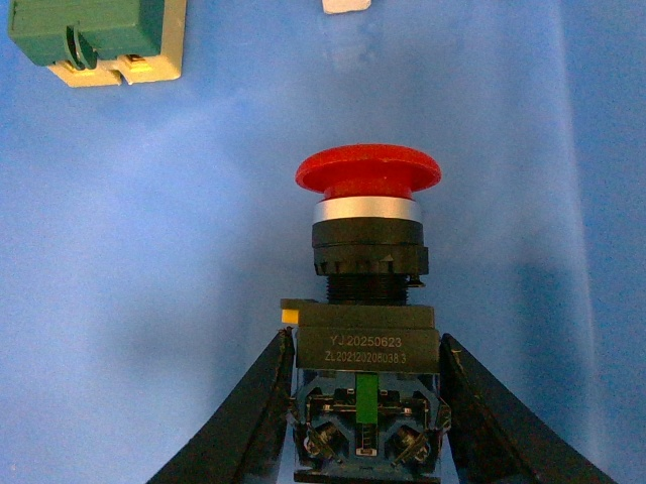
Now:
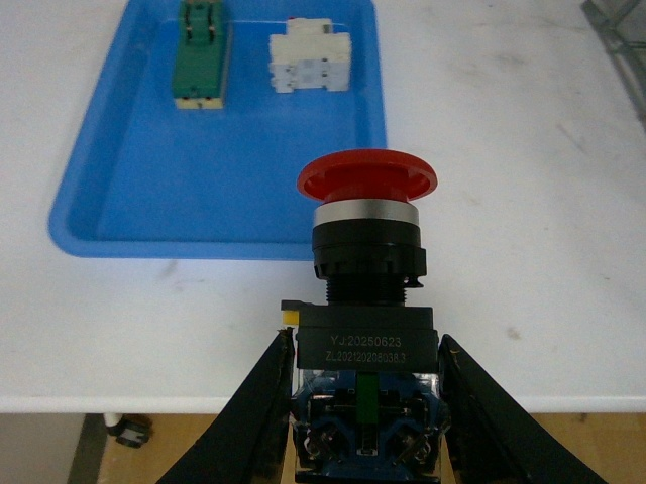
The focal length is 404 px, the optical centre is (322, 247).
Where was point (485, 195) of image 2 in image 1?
out of view
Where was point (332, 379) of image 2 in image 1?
moved
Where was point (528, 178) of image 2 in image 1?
out of view
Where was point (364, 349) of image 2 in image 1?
moved
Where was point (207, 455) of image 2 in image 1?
on the gripper
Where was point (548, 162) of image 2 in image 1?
out of view
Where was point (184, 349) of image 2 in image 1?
out of view
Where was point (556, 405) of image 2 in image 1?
out of view
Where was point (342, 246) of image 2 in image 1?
moved
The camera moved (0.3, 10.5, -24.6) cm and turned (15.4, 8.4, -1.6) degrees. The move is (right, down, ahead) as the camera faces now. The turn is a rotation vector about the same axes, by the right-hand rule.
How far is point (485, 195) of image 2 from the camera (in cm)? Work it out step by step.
Match in image 1: out of view, so can't triangulate
Depth ≈ 37.1 cm
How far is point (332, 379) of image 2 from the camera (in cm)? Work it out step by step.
Match in image 1: it moved, so can't triangulate
Depth ≈ 8.3 cm
